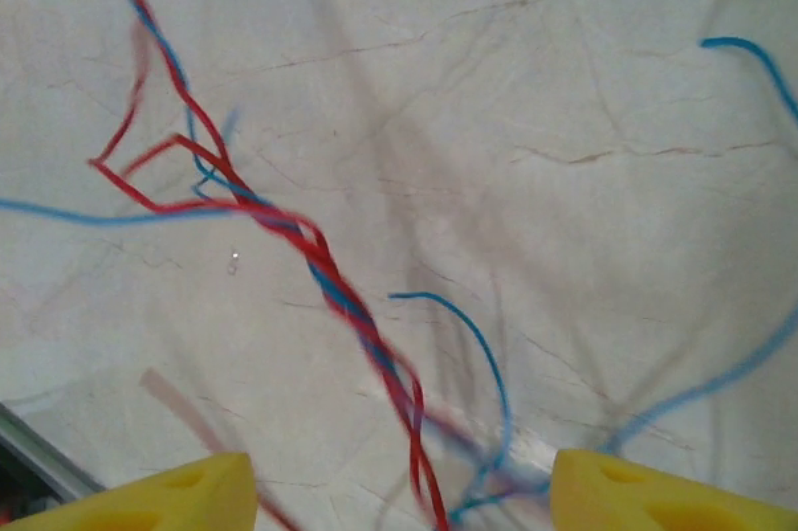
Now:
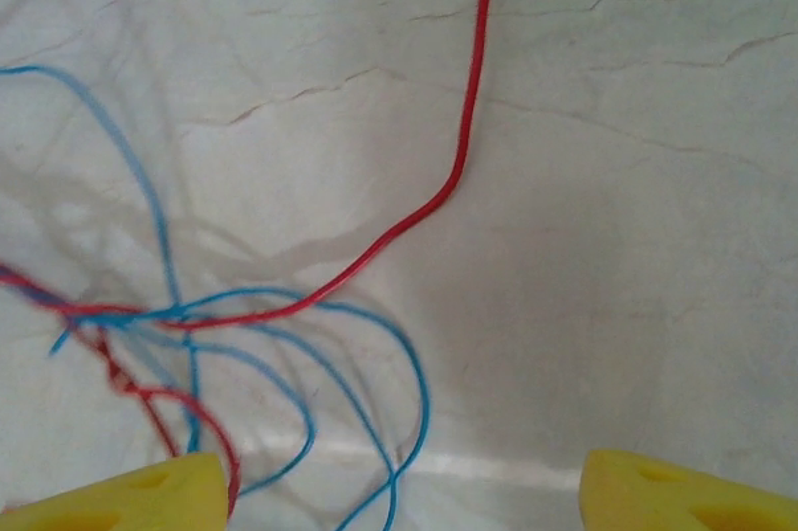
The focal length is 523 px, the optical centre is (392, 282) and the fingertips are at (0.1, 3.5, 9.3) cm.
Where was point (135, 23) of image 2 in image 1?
[490, 37]
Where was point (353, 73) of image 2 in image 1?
[742, 143]
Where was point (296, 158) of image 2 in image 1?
[639, 216]
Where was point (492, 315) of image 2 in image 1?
out of view
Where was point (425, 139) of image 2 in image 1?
out of view
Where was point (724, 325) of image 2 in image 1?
out of view
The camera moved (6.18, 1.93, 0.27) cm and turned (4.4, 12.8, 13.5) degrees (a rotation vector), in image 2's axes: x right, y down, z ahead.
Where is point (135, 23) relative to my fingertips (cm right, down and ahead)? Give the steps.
Same point in image 1: (490, 37)
Lens distortion: small
With the camera's turn undone = (490, 37) rotated by (-4.4, -12.8, -13.5) degrees = (319, 83)
Shift in x = 319 - 135 = 184 px
Pixels from centre = 319 - 392 = -73 px
Depth = (focal length * move right - pixels from centre * move ahead) / shift = (523 * 6.18 - (-73) * 0.27) / 184 = (3232.14 - (-19.71)) / 184 = 3251.85 / 184 = 17.7 cm
Right of the camera: about -8.8 cm
Down from the camera: about -8.9 cm
Offset = (right, down, depth) - fingertips = (-8.8, -8.9, 17.7) - (0.1, 3.5, 9.3) = (-8.9, -12.4, 8.4) cm
Between the fingers? no
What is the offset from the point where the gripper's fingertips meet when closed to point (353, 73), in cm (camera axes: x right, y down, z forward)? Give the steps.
Same point in image 1: (742, 143)
Lens distortion: small
With the camera's turn undone = (742, 143) rotated by (-4.4, -12.8, -13.5) degrees = (558, 142)
Shift in x = 558 - 353 = 205 px
Pixels from centre = 558 - 392 = 166 px
Depth = (focal length * move right - pixels from centre * move ahead) / shift = (523 * 6.18 - 166 * 0.27) / 205 = (3232.14 - 44.82) / 205 = 3187.32 / 205 = 15.5 cm
Right of the camera = (x - centre x) * depth / focal length = (353 - 392) * 15.5 / 523 = -1.2 cm
Down from the camera = (y - centre y) * depth / focal length = (73 - 282) * 15.5 / 523 = -6.2 cm
Offset = (right, down, depth) - fingertips = (-1.2, -6.2, 15.5) - (0.1, 3.5, 9.3) = (-1.3, -9.7, 6.2) cm
Between the fingers? no
